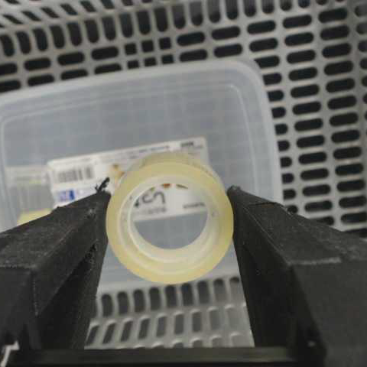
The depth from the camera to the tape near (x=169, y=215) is 0.350 meters.
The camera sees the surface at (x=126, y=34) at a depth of 0.402 meters.
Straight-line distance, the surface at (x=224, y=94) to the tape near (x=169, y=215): 0.094 meters.
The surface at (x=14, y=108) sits 0.344 meters from the camera.
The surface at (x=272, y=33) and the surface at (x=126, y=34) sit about 0.121 meters from each other.
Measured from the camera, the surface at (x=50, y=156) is 0.348 meters away.
